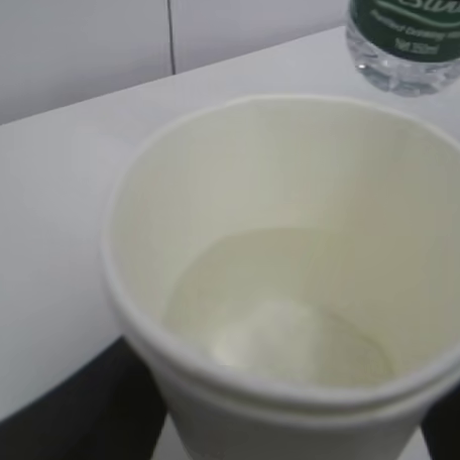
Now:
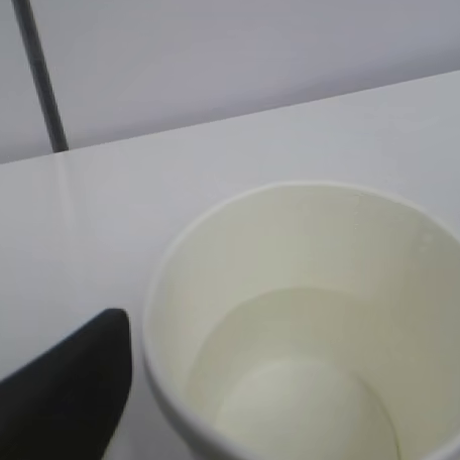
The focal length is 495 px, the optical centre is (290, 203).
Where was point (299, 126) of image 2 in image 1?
out of view
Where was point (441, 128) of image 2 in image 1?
[32, 171]
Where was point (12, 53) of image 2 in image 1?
out of view
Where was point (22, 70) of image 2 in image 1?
out of view
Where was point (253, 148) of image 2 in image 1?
out of view
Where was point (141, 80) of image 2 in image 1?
out of view
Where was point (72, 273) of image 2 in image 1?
out of view
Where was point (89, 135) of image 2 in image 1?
out of view
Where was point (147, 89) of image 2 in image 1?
out of view
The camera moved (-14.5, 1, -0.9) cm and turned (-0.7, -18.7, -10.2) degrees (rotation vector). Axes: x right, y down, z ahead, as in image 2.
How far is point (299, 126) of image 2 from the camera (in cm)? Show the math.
Match in image 1: out of view, so can't triangulate
Estimated depth ≈ 32.6 cm
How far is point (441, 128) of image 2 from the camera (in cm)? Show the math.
Match in image 1: (32, 171)
Lens distortion: small
Without the rotation = (32, 171) rotated by (0.7, 18.7, 10.2) degrees = (221, 141)
Disparity in x = 221 - 441 = -220 px
Pixels from centre = 221 - 290 = -69 px
Depth = (focal length · move right - pixels from centre · move ahead) / disparity = (495 · (-14.5) - (-69) · (-0.9)) / (-220) = (-7177.5 - 62.1) / (-220) = -7239.6 / (-220) = 32.9 cm
